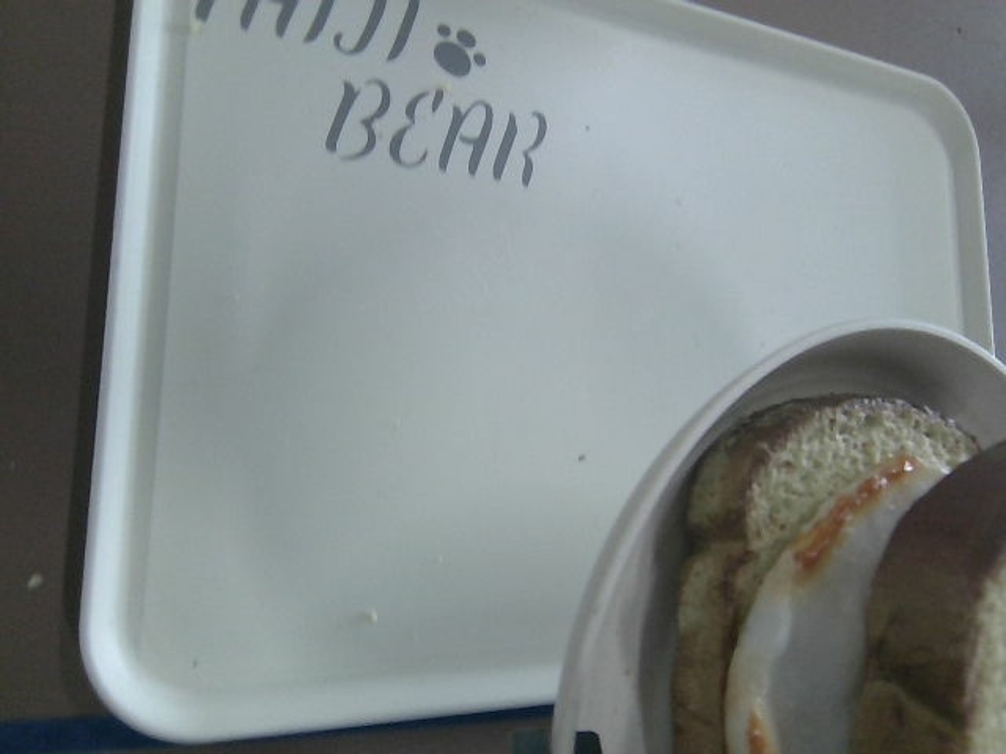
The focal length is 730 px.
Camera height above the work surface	24.9 centimetres
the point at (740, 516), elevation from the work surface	11.7 centimetres
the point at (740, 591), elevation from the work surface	11.7 centimetres
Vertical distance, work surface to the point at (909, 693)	14.5 centimetres
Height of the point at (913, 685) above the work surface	14.5 centimetres
